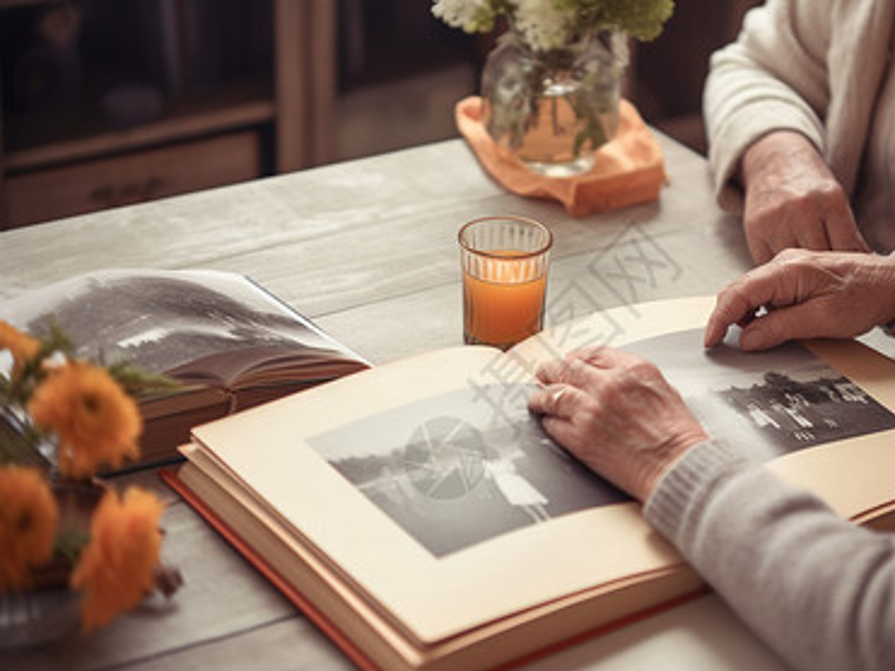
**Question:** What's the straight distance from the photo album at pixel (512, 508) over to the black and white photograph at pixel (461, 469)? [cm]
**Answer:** ~4.6cm.

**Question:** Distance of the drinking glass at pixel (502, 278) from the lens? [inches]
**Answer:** ~54.6in.

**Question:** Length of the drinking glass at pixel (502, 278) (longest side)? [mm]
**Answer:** ~92mm.

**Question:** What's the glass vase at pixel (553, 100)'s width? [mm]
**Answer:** ~127mm.

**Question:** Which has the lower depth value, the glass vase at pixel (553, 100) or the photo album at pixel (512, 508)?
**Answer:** The photo album.

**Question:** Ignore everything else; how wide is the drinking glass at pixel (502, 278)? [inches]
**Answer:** ~2.3in.

